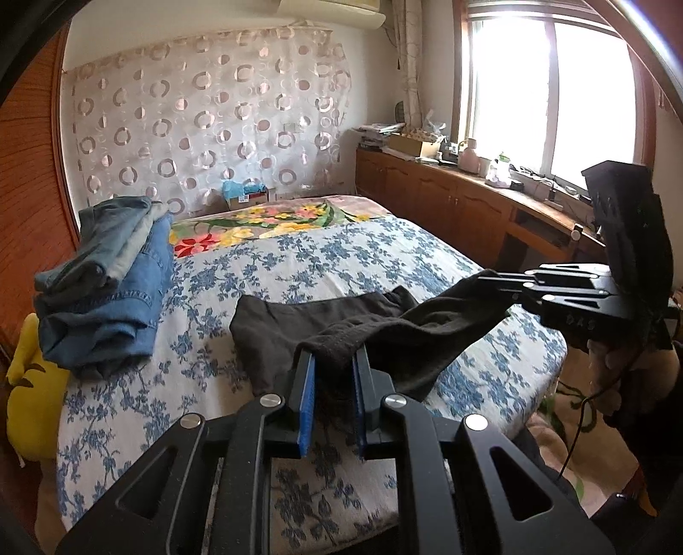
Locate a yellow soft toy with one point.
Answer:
(30, 384)

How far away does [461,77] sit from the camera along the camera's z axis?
124.6 cm

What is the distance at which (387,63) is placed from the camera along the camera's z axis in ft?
5.365

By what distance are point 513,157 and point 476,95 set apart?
1.777 feet

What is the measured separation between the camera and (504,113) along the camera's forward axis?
3.955ft

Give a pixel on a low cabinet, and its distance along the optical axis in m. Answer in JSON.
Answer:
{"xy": [448, 201], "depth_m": 1.432}

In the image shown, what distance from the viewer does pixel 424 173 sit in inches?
60.20

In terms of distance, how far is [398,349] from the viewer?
137 millimetres

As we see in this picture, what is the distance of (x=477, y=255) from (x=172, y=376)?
60.37 inches

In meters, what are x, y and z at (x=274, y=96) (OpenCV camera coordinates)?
(-0.435, -1.383, 1.511)

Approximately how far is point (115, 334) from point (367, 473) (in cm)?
27.1

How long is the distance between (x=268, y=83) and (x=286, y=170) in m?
0.729

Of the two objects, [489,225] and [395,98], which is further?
[395,98]

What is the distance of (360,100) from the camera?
5.838ft

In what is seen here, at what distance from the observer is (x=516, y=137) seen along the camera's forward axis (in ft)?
3.988

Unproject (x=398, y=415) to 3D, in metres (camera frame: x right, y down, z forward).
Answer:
(0.018, 0.037, 0.068)

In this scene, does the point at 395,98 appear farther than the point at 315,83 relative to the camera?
Yes

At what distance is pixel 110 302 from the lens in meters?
0.201

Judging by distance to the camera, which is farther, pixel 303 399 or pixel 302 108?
pixel 302 108
